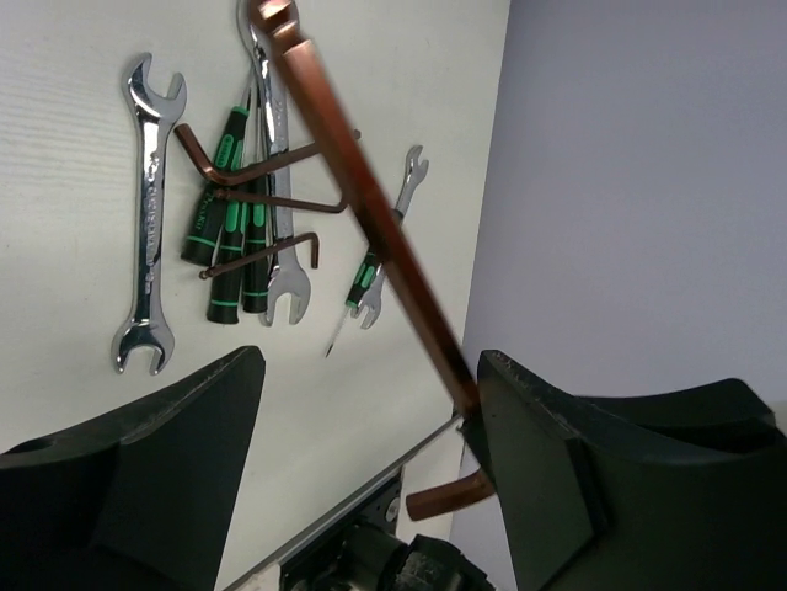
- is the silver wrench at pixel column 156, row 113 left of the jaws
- Yes
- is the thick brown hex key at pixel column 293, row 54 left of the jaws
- Yes
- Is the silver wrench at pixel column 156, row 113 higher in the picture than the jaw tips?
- Yes.
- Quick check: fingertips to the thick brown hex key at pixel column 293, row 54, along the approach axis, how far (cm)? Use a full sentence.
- Along the gripper's pointing direction, the thick brown hex key at pixel column 293, row 54 lies ahead of the fingertips by 2.6 cm.
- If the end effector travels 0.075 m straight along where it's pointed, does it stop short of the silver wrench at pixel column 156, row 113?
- Yes
